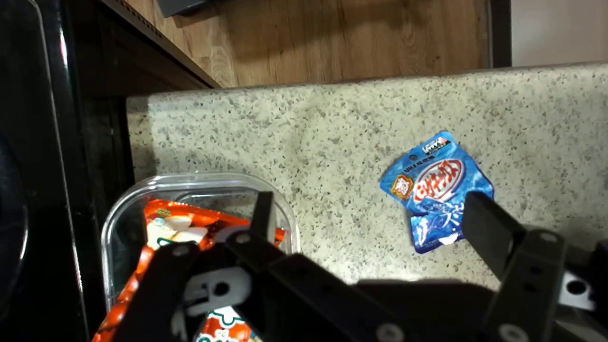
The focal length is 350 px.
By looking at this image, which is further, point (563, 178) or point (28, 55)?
point (563, 178)

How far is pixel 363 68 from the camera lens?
113.3cm

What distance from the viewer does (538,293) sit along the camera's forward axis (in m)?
0.08

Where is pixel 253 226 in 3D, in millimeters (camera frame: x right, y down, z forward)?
(-19, 20, 127)

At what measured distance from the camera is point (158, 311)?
0.08m

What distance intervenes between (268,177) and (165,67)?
22.5cm

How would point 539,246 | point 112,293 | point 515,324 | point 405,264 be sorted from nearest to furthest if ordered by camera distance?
1. point 515,324
2. point 539,246
3. point 112,293
4. point 405,264

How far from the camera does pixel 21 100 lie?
0.24 metres

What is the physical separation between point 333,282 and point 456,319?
0.03 m

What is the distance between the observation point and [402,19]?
1.13 meters

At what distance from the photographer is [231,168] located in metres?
0.31

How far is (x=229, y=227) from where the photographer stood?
247 mm

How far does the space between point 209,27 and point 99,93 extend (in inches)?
36.25

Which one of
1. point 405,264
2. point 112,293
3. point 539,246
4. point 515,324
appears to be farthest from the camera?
point 405,264

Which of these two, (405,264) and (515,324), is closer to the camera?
(515,324)

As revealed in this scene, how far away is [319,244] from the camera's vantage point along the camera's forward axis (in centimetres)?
32.1

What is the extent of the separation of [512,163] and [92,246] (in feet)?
1.20

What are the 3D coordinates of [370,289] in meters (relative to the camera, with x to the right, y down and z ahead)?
(0.017, 0.032, 0.094)

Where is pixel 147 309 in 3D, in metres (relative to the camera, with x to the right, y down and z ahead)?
(-0.039, 0.033, 0.085)

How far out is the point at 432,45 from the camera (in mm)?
1143

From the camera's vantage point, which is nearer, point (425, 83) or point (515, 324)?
point (515, 324)

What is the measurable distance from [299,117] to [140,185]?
144 millimetres

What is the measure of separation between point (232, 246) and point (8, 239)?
0.769 ft
